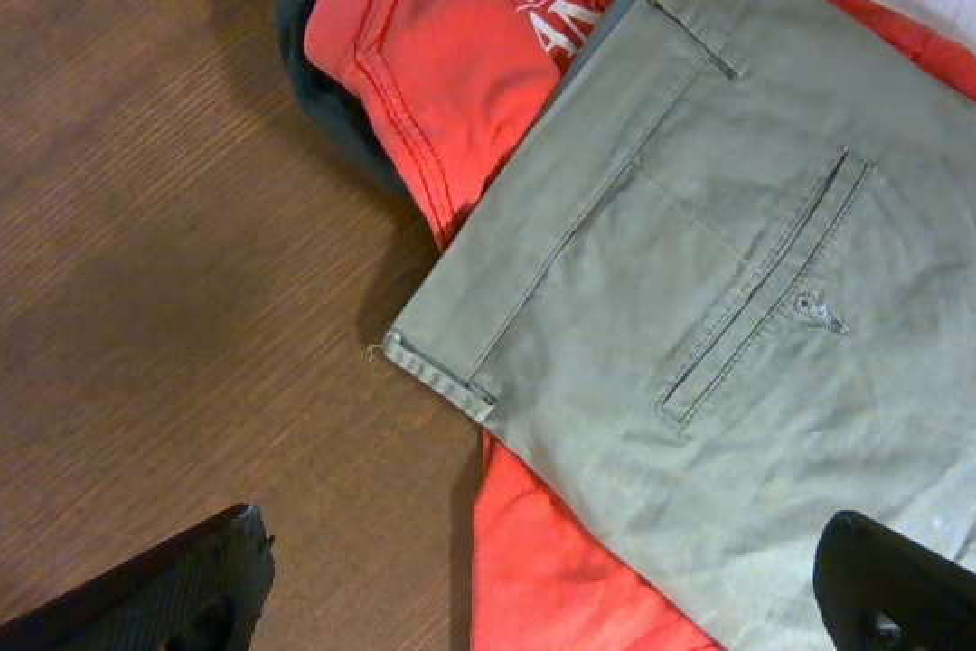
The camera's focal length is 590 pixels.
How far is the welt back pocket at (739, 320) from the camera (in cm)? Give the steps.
Physical size ≈ 13.6 cm
Opposite edges: (665, 416), (863, 162)
Size in the image = √((863 - 665)² + (416 - 162)²) = 322 px
Depth = focal length × physical size / size in the image = 590 × 13.6 / 322 = 24.9 cm
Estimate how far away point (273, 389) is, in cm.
24.5
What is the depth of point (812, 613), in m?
0.236
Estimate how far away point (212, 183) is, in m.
0.251
